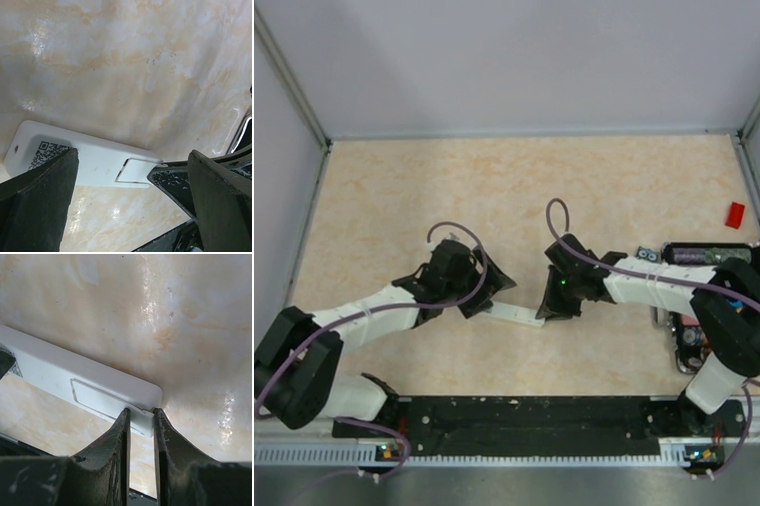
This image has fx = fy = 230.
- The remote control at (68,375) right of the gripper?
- no
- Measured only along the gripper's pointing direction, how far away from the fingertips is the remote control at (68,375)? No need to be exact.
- 21 mm in the pointing direction.
